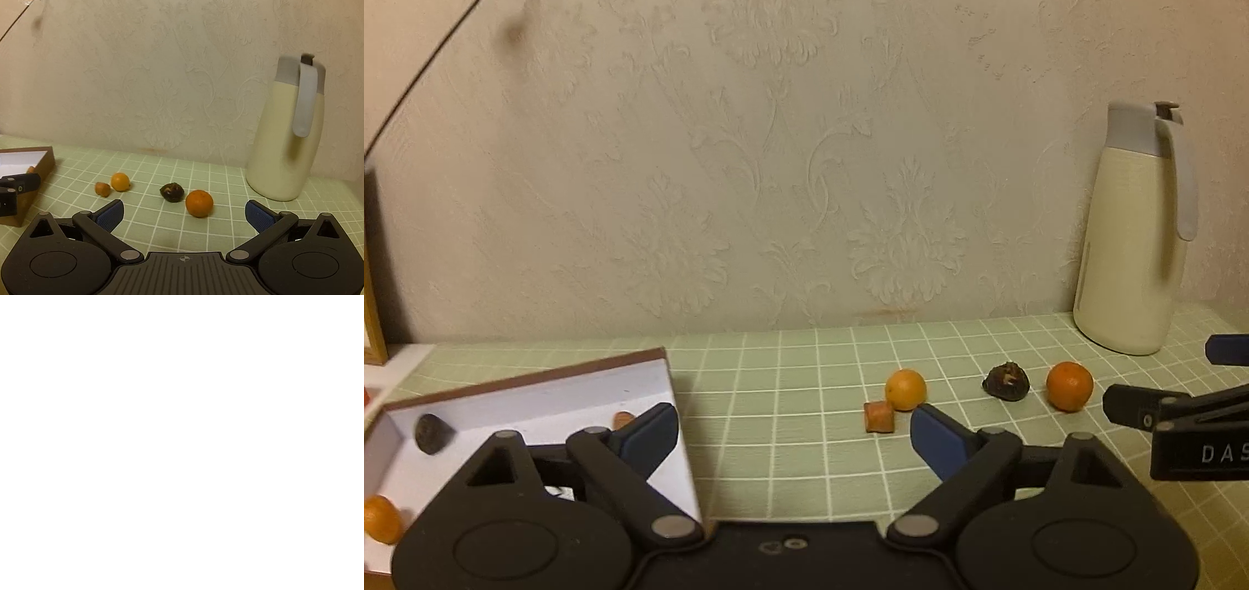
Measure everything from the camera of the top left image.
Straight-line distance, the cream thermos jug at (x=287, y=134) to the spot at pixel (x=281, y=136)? about 1.3 cm
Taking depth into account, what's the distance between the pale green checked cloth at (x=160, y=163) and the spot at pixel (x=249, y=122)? about 22.5 cm
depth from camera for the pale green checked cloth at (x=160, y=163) about 41.5 cm
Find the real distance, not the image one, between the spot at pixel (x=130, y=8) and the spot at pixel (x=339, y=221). about 65.2 cm
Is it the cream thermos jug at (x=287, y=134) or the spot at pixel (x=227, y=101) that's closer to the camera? the cream thermos jug at (x=287, y=134)
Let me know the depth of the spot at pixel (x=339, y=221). about 25.2 cm
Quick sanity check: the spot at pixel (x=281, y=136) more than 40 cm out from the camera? no
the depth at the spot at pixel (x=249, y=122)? about 41.0 cm
